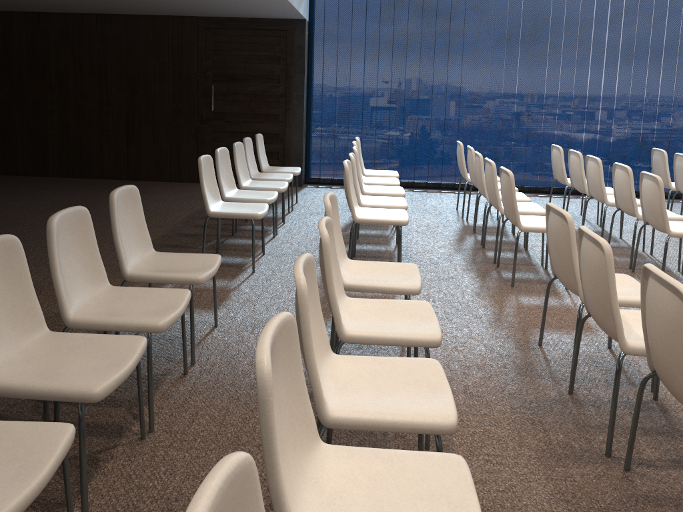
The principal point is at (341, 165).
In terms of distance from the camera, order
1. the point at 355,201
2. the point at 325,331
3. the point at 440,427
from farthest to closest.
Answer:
the point at 355,201
the point at 325,331
the point at 440,427

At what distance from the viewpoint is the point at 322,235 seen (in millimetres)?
2434

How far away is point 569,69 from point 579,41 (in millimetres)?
415

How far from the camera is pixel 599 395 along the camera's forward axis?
2922mm

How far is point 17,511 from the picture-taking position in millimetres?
1406

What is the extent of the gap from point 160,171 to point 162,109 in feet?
3.10

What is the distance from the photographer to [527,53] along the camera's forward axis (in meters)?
8.54

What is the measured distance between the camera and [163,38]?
8.55 m

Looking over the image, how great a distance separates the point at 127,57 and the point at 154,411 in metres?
6.95

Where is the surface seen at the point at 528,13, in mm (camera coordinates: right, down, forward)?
(2708, -2212, 8462)

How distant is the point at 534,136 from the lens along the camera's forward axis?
8.68 meters

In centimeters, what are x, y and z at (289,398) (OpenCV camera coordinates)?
(-14, 62, 155)

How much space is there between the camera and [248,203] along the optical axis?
199 inches

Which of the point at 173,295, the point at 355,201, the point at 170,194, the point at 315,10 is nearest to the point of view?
the point at 173,295

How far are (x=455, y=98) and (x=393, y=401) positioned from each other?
7148 mm

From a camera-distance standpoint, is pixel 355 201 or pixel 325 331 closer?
pixel 325 331

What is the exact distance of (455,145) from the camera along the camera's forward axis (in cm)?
878

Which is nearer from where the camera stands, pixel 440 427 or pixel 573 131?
pixel 440 427

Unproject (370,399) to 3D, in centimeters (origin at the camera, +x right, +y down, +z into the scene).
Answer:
(10, 78, 195)

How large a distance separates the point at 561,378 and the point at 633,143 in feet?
21.4

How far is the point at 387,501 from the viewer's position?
1475mm

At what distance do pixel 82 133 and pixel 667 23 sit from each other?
8.72 metres

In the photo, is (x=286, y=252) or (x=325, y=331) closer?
(x=325, y=331)
